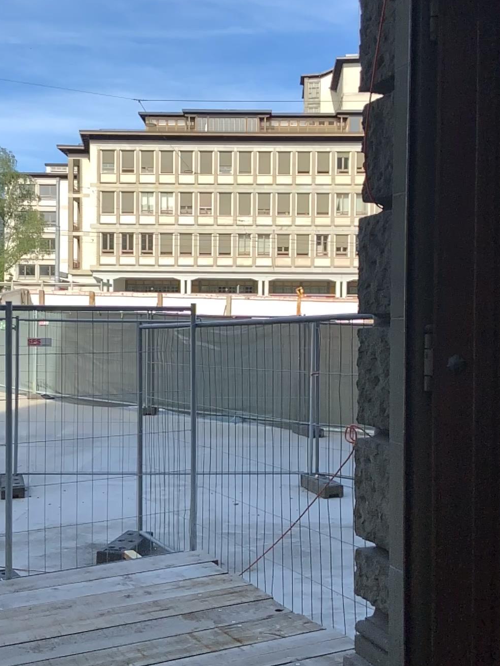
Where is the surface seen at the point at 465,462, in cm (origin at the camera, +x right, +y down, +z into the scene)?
(72, 43, 269)

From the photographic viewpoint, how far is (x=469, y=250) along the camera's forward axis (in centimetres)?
268

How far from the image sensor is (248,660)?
3900 mm

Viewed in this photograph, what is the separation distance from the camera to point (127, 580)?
198 inches

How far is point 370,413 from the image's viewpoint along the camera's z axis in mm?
3561

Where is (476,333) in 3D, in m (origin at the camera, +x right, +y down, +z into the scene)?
(0.75, 0.00, 2.67)

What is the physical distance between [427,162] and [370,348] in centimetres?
106

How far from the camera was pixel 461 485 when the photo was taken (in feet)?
8.85

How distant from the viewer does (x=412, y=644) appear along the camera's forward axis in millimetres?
2891

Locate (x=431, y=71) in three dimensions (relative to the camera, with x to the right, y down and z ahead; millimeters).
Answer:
(618, -892, 2738)

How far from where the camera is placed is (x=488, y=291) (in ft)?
8.68

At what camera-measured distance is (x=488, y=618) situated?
265 centimetres

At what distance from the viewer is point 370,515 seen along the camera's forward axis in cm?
355
